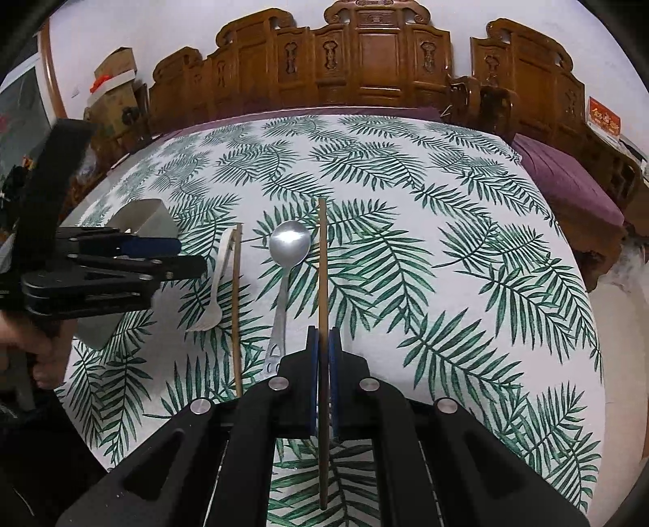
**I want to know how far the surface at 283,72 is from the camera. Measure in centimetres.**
101.4 cm

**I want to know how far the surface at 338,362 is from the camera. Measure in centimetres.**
9.5 cm

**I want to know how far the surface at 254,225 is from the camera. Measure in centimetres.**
28.8 cm

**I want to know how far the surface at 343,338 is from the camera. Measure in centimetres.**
18.7 cm

